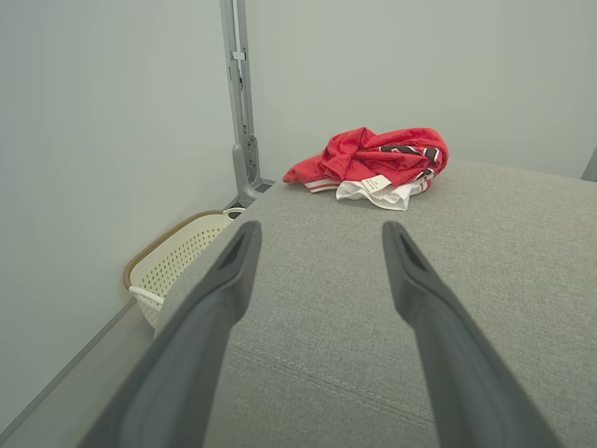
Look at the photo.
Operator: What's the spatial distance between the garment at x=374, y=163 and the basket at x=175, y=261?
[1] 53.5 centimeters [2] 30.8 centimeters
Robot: 1
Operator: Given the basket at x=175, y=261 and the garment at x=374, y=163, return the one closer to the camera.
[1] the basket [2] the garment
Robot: 2
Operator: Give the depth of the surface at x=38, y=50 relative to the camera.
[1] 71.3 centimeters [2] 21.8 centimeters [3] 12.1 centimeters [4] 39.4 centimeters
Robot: 4
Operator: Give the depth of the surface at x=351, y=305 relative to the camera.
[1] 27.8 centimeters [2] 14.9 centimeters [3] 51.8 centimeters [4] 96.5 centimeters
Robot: 1
